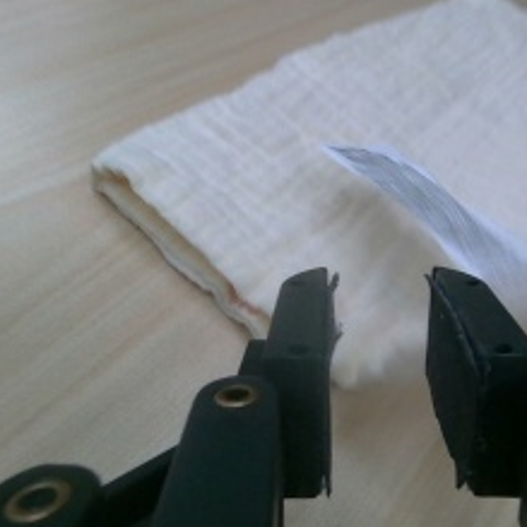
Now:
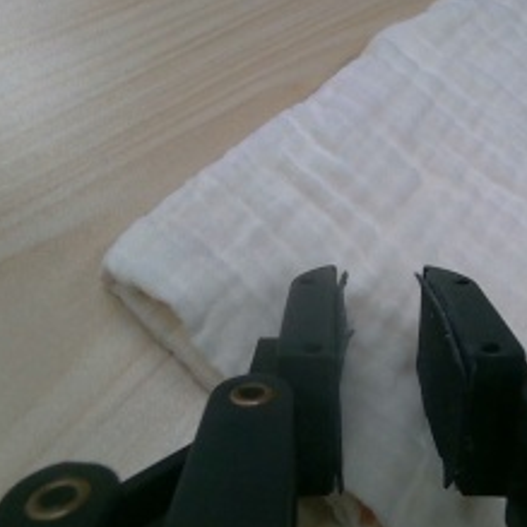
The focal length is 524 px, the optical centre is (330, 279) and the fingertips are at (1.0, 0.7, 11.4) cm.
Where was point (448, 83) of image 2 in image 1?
[326, 84]
